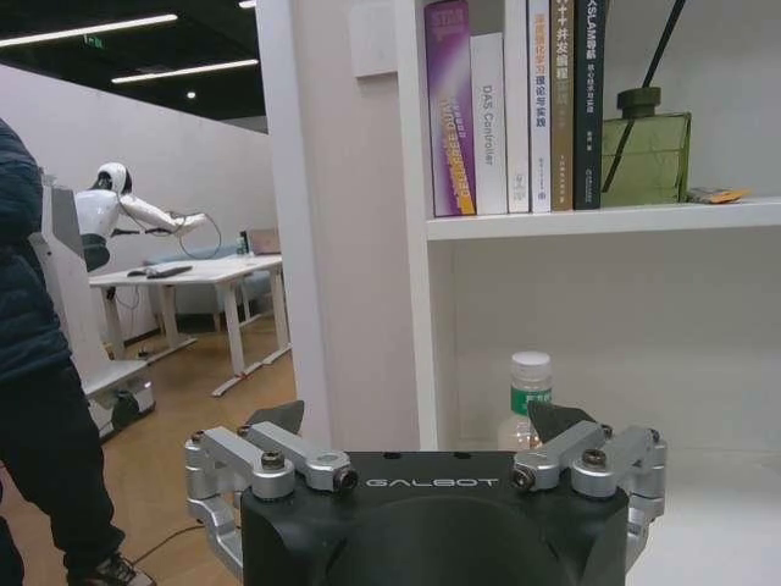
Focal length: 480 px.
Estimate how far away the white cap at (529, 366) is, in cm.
46.7
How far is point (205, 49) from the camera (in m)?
5.77
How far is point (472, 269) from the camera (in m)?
0.68
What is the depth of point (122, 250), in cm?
386.2
